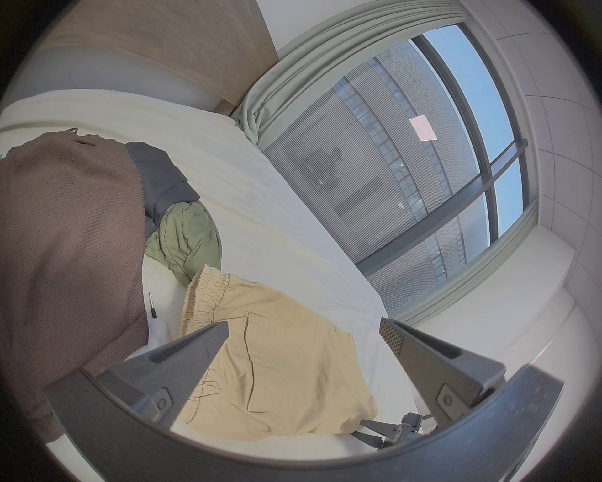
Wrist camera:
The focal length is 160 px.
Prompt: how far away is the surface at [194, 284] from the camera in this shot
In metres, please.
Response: 0.145

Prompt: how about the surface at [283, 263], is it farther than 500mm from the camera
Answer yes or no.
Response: No.

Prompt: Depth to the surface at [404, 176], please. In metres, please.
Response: 1.107

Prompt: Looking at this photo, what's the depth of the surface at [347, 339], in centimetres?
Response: 42.4

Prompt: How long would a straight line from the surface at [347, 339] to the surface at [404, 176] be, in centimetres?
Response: 125.3

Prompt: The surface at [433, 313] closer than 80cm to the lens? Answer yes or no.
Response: No.

